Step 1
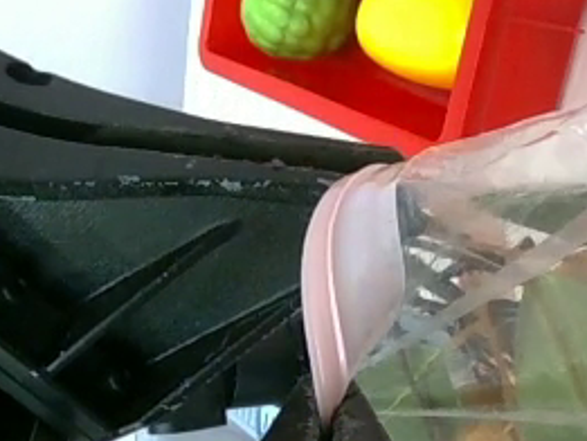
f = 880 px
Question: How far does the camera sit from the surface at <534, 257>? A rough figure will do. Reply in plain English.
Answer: 16cm.

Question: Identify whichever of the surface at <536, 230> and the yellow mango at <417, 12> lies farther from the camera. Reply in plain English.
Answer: The yellow mango at <417, 12> lies farther out.

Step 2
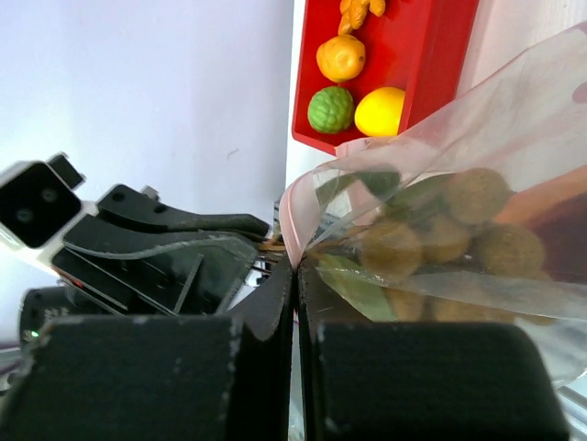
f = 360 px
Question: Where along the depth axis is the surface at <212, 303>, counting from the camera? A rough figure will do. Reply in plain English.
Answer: Estimated at 20cm.

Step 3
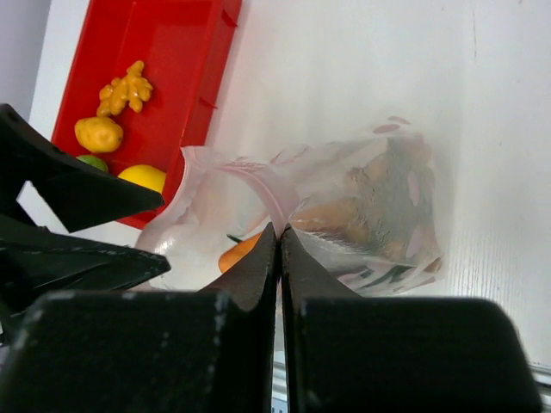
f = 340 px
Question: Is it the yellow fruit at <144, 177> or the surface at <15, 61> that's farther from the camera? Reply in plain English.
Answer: It would be the surface at <15, 61>.

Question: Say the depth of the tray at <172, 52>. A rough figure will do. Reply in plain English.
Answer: 63cm from the camera.

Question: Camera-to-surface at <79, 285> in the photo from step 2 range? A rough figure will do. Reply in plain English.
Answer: Estimated at 20cm.

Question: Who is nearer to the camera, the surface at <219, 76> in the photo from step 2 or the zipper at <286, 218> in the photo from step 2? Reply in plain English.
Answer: The closer one is the zipper at <286, 218> in the photo from step 2.

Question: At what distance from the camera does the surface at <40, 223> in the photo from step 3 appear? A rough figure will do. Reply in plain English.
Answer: Roughly 71cm from the viewpoint.

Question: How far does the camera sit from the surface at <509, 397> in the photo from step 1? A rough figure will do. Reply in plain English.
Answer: 16cm from the camera.

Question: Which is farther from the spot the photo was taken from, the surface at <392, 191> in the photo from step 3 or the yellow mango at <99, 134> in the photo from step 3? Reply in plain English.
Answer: The yellow mango at <99, 134> in the photo from step 3.

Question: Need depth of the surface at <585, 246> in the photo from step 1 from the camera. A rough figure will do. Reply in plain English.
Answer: The camera is 17cm from the surface at <585, 246> in the photo from step 1.

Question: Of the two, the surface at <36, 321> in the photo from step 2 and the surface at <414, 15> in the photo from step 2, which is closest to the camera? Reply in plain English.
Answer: The surface at <36, 321> in the photo from step 2, it seems.

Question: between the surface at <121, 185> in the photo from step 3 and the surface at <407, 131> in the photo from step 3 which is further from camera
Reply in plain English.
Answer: The surface at <407, 131> in the photo from step 3 is the farther one.

